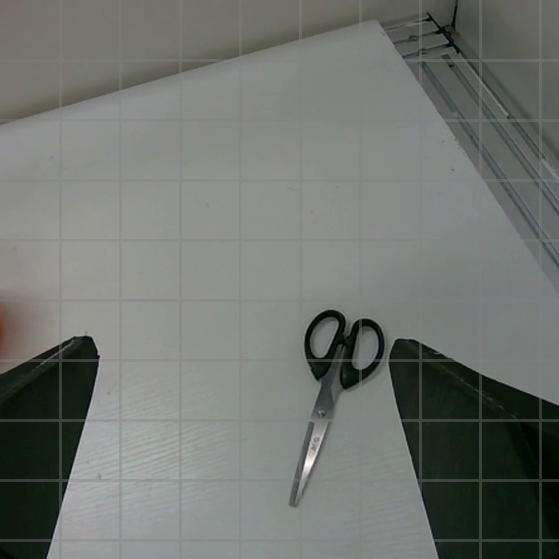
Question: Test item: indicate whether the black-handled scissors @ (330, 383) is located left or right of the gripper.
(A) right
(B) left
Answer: (A)

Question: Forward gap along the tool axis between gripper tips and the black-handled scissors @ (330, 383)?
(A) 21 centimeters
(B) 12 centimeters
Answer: (B)

